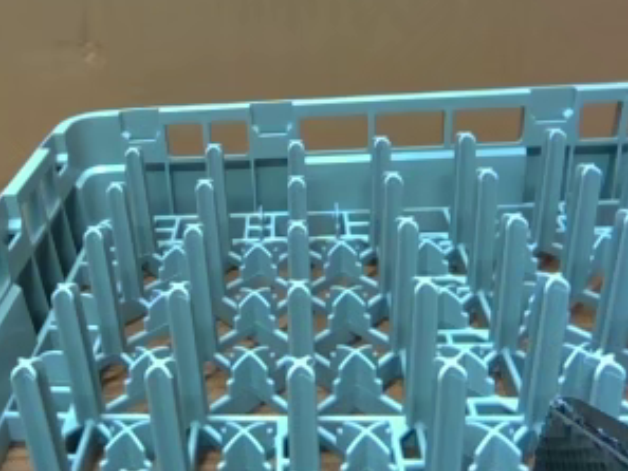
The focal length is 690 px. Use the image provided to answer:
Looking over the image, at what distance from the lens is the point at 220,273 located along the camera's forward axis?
0.42m

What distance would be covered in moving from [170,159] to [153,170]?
1.6cm

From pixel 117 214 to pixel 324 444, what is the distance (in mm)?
197

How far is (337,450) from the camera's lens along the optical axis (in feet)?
1.07

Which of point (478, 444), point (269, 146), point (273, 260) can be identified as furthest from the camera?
point (269, 146)

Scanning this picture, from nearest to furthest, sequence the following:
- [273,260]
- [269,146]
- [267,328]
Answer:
[267,328]
[273,260]
[269,146]

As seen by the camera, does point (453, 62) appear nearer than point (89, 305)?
No

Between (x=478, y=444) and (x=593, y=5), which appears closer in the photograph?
(x=478, y=444)

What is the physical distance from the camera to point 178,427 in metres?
0.26

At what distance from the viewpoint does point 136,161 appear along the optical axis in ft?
1.53

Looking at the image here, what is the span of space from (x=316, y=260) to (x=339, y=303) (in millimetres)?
69

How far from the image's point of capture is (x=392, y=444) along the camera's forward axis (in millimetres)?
318

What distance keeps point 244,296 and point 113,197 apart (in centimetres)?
10.8

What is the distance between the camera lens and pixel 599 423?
0.09 meters

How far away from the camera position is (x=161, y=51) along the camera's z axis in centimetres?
56.3

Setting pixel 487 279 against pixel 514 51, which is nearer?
pixel 487 279

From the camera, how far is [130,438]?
303 mm

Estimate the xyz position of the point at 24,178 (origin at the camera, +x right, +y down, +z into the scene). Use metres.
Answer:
(-0.167, -0.032, 0.376)

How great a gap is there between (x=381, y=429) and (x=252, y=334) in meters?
0.10

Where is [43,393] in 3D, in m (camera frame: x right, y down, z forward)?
(-0.104, 0.061, 0.255)

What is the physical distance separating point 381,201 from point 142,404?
0.677 ft

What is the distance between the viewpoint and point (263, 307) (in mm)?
390

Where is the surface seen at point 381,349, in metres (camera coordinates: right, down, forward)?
(0.035, 0.062, 0.391)
